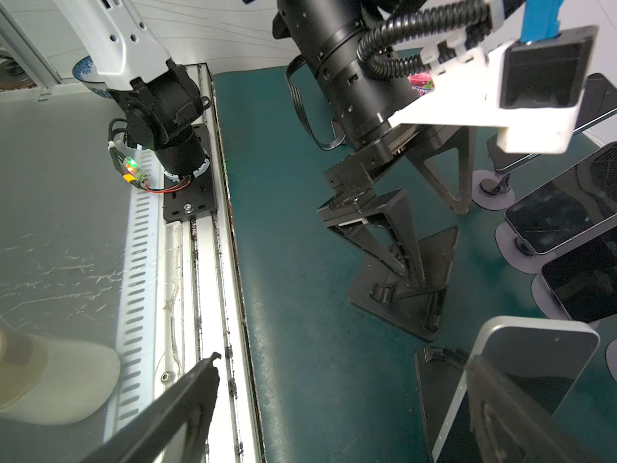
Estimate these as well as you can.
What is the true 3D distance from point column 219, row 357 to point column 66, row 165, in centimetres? 40.5
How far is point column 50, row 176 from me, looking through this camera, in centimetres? 46.1
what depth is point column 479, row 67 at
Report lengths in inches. 4.7
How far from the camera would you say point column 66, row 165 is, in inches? 18.7
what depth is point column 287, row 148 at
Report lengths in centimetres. 48.2
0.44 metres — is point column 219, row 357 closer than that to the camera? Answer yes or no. yes
